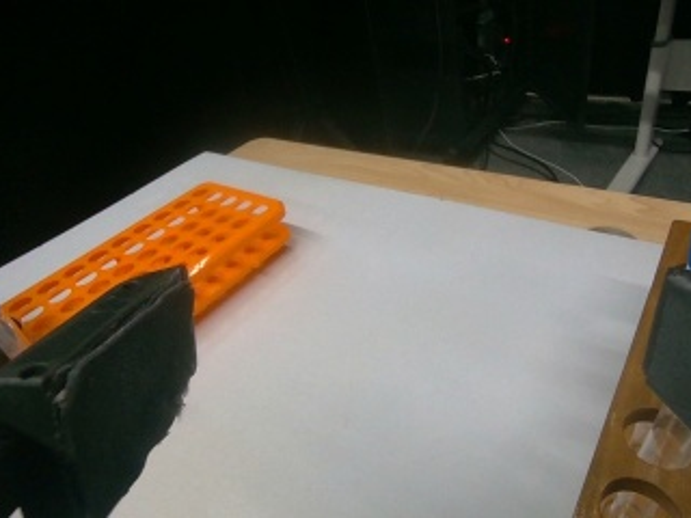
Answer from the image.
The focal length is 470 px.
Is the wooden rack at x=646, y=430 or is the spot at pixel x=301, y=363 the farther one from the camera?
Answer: That would be the spot at pixel x=301, y=363.
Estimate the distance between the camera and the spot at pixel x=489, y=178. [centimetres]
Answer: Close to 51.3cm.
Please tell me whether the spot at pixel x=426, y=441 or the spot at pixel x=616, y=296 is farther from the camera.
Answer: That's the spot at pixel x=616, y=296.
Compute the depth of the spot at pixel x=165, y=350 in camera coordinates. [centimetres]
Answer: Around 7.9cm.
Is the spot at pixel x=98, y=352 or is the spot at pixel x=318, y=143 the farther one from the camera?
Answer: Probably the spot at pixel x=318, y=143.
